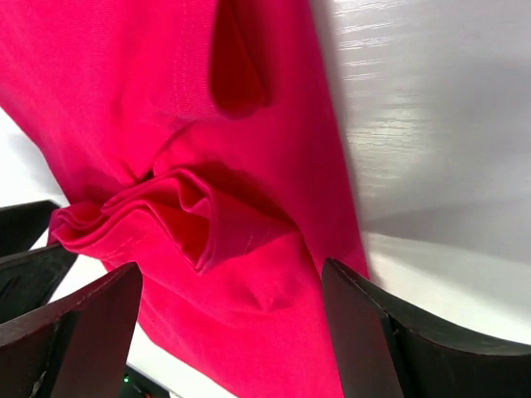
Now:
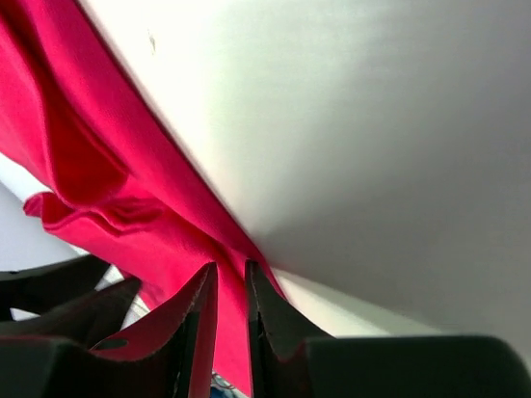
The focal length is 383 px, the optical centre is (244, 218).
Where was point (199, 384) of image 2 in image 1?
on the gripper
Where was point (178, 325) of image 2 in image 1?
on the gripper
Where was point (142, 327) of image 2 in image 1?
on the gripper
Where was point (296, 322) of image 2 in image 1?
on the gripper
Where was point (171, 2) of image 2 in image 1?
out of view
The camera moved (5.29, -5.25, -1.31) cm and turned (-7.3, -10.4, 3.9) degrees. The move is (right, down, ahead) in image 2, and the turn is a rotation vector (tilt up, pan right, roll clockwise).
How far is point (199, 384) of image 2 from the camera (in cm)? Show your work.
In image 1: it moves with the camera, so can't triangulate
Estimated depth ≈ 8.6 cm
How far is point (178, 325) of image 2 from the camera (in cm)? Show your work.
In image 1: it moves with the camera, so can't triangulate
Estimated depth ≈ 8.3 cm
